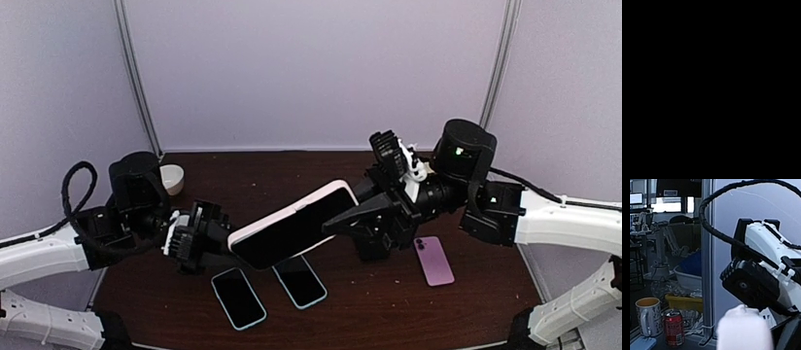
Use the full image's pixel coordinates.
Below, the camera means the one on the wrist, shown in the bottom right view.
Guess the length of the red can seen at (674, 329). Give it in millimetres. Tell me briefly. 120 millimetres.
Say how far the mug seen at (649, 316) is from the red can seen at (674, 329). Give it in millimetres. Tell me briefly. Looks like 115 millimetres.
